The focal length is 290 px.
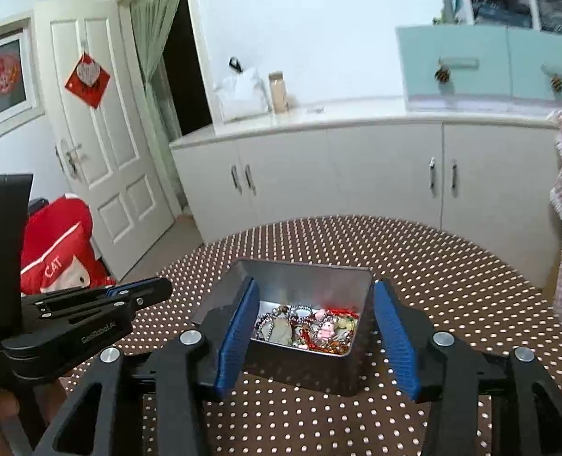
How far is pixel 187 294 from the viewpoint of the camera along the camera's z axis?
14.37 inches

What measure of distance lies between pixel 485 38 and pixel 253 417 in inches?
39.76

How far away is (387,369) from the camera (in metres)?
0.212

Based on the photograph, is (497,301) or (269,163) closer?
(497,301)

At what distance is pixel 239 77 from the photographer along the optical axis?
4.142 ft

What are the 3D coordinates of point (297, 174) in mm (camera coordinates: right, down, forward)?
(57, -190, 1000)

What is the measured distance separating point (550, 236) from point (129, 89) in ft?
8.524

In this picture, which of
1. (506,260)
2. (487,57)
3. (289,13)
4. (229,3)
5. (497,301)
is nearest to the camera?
(497,301)

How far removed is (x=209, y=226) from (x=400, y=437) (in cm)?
131.5

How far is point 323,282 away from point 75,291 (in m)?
0.226

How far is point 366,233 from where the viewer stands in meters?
0.394

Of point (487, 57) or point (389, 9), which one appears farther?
point (389, 9)

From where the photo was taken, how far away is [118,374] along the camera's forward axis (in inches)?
2.41

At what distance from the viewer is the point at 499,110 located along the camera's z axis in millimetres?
649

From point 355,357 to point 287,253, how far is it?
21.8cm

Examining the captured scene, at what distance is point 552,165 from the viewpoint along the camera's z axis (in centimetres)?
55.3

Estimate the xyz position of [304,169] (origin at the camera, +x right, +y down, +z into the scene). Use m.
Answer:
(0.079, -0.203, 0.979)

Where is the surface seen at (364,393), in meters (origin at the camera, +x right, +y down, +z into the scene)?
(0.064, 0.137, 0.199)

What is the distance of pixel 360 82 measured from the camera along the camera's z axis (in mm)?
1116

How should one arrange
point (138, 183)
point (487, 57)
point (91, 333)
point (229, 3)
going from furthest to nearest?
point (138, 183) > point (229, 3) > point (487, 57) > point (91, 333)

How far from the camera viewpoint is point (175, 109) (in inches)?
87.39

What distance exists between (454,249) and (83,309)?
0.373m
